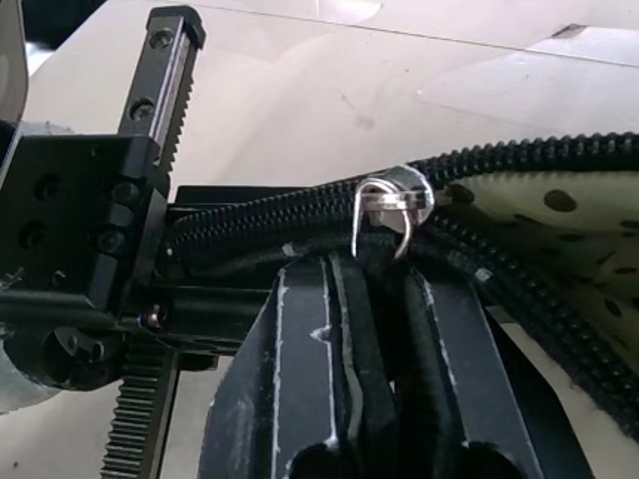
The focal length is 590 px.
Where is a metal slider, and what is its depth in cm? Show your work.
Position in the image: (395, 196)
Opposite edges: (353, 210), (430, 213)
Size in pixels = sqrt((430 - 353)**2 + (213 - 210)**2) = 77 px
Physical size ~ 1.1 cm
Depth = focal length * physical size / size in pixels = 590 * 1.1 / 77 = 8.4 cm
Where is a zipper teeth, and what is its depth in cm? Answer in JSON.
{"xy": [570, 340], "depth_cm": 7.3}
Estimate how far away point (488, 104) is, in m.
0.225
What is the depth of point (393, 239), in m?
0.083
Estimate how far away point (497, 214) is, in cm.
8.2
